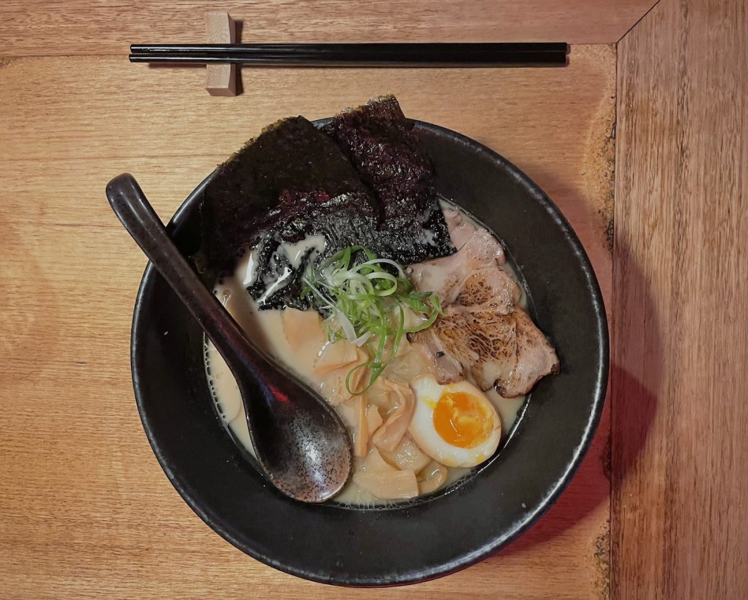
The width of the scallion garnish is 5.4 centimeters.
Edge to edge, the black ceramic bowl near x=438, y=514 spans 21.3 centimeters.
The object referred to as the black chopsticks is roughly 22.1 centimeters long.
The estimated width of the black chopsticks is 1.1 centimeters.
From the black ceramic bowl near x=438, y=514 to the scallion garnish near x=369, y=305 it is 10.5 centimeters.
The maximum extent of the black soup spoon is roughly 18.1 centimeters.
